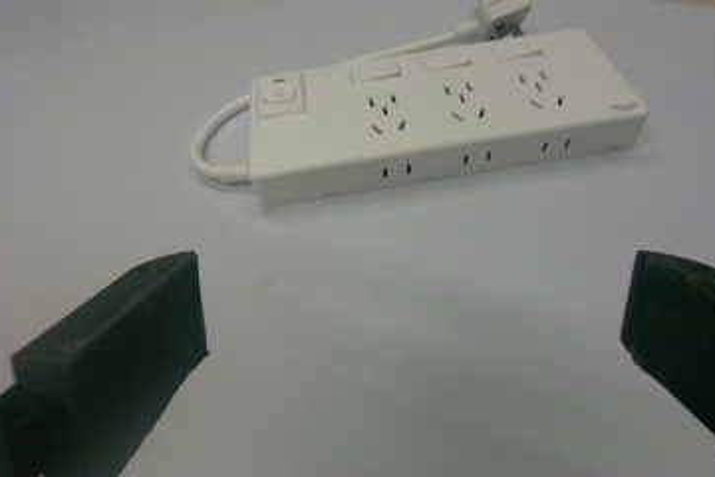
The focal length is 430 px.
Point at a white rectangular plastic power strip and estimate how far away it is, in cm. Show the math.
Position in the image: (447, 114)
Edges: (197, 134), (610, 65)
Span in pixels = sqrt((610 - 197)^2 + (134 - 65)^2) = 419 px
Physical span ≈ 24.9 cm
Depth = focal length * physical span / span in pixels = 430 * 24.9 / 419 = 25.6 cm
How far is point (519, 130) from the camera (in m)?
0.224
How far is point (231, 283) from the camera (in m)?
0.210
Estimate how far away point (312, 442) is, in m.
0.165
